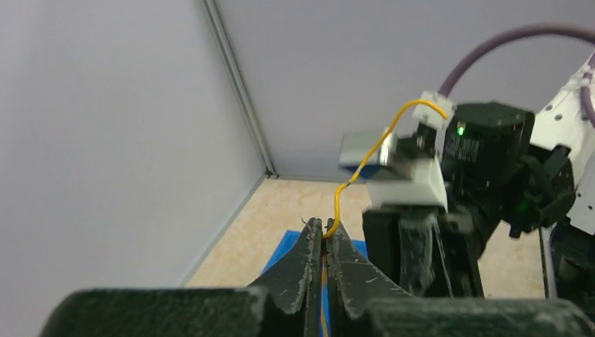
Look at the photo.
1. what is distance of the spot at pixel (206, 252) to the camera
0.891 m.
2. Please tell me the depth of the spot at pixel (450, 235) as seen from the camera.
0.231 m.
3. Tell me the distance from the viewpoint to the spot at pixel (287, 275).
0.087 m.
4. Along the viewing direction, how far away is the spot at pixel (46, 281)?
0.602 m.
5. Nearer to camera: the spot at pixel (378, 228), or the spot at pixel (318, 162)?
The spot at pixel (378, 228).
6. Where along the depth axis is the spot at pixel (416, 241), counting from the camera?
0.226 m.
7. I'd like to know the distance between the spot at pixel (46, 281) and the spot at pixel (416, 241).
0.624 m.
8. What's the spatial distance between the spot at pixel (318, 162) and the spot at pixel (450, 235)?
0.835 m.
